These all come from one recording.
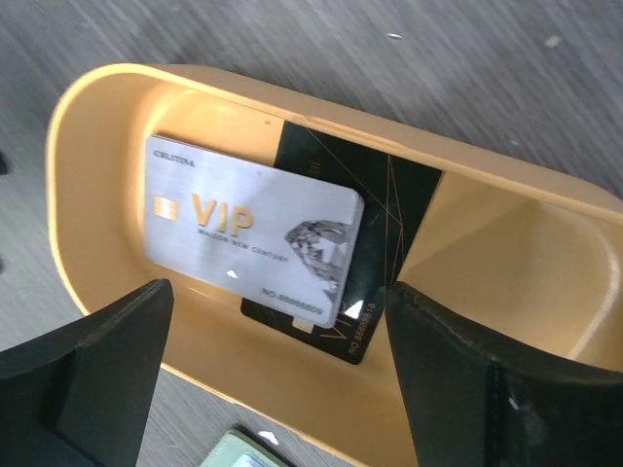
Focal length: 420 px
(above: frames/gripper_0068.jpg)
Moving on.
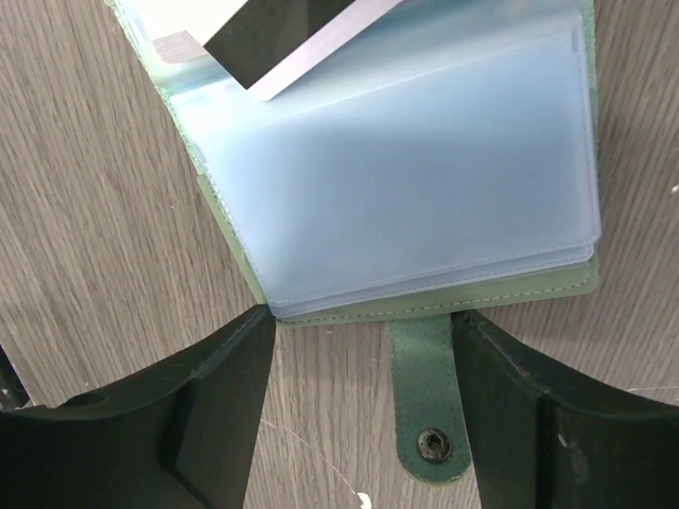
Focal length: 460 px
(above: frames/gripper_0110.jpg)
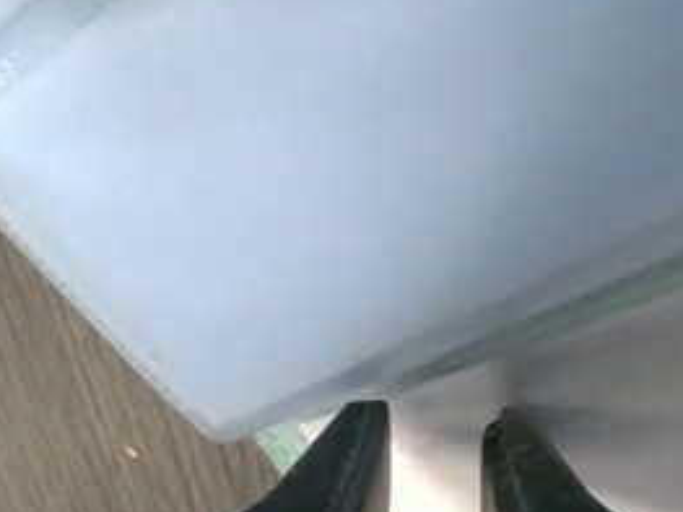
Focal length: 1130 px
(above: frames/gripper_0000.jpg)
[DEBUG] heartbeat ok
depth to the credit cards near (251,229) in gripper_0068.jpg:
15 centimetres.
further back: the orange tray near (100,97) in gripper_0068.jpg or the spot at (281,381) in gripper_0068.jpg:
The spot at (281,381) in gripper_0068.jpg.
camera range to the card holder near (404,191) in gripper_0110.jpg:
11 centimetres.
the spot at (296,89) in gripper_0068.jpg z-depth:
14 centimetres.
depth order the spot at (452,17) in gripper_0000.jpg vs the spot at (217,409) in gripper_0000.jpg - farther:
The spot at (217,409) in gripper_0000.jpg.
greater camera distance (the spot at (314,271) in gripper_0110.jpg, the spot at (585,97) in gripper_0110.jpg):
The spot at (314,271) in gripper_0110.jpg.
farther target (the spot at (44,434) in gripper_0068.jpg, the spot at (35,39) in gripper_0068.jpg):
The spot at (35,39) in gripper_0068.jpg.
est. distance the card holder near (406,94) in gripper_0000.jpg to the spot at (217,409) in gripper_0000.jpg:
5 centimetres.
